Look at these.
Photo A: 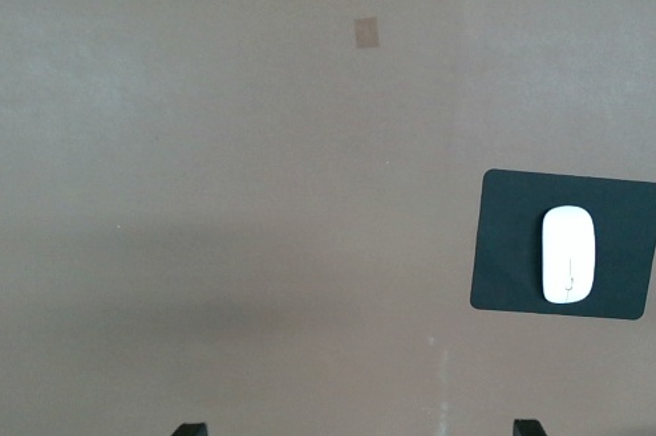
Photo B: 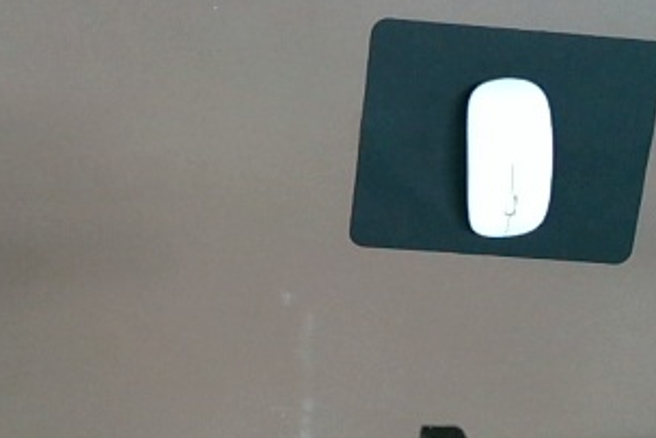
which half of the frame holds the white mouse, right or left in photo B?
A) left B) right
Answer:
B)
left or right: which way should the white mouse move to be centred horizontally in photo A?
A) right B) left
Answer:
B)
